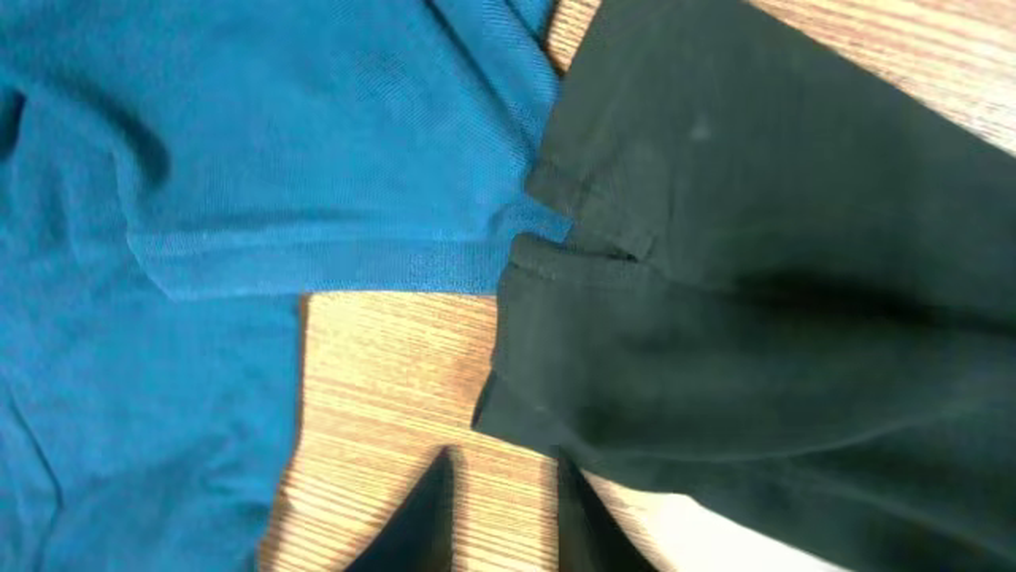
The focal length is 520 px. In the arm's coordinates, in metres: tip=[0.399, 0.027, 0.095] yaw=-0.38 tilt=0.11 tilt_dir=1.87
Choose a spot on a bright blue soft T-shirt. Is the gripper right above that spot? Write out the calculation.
Bright blue soft T-shirt: pixel (265, 150)
Where the gripper would land: (523, 299)
Offset right in the picture ≈ -0.087 m
Offset up in the picture ≈ 0.046 m
Picture right, in the arm's axes = (cos(yaw), sin(yaw)) = (cos(-0.38), sin(-0.38)) = (0.929, -0.371)
Picture up, in the arm's axes = (-sin(yaw), cos(yaw)) = (0.371, 0.929)
Move = offset right × picture right + offset up × picture up = -0.087 × (0.929, -0.371) + 0.046 × (0.371, 0.929) = (-0.064, 0.075) m
New position = tip + move = (0.399, 0.027) + (-0.064, 0.075) = (0.335, 0.102) m
Distance to move = √((-0.064)² + 0.075²) = 0.099 m
Lined up (within 0.02 m)? 0.099 ≥ 0.02, so no
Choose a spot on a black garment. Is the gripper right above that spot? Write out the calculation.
Black garment: pixel (756, 350)
Where the gripper would land: (523, 299)
Offset right in the picture ≈ 0.079 m
Offset up in the picture ≈ -0.016 m
Picture right, in the arm's axes = (cos(yaw), sin(yaw)) = (cos(-0.38), sin(-0.38)) = (0.929, -0.371)
Picture up, in the arm's axes = (-sin(yaw), cos(yaw)) = (0.371, 0.929)
Move = offset right × picture right + offset up × picture up = 0.079 × (0.929, -0.371) + (-0.016) × (0.371, 0.929) = (0.067, -0.044) m
New position = tip + move = (0.399, 0.027) + (0.067, -0.044) = (0.466, -0.017) m
Distance to move = √(0.067² + (-0.044)²) = 0.080 m
Lined up (within 0.02 m)? 0.080 ≥ 0.02, so no
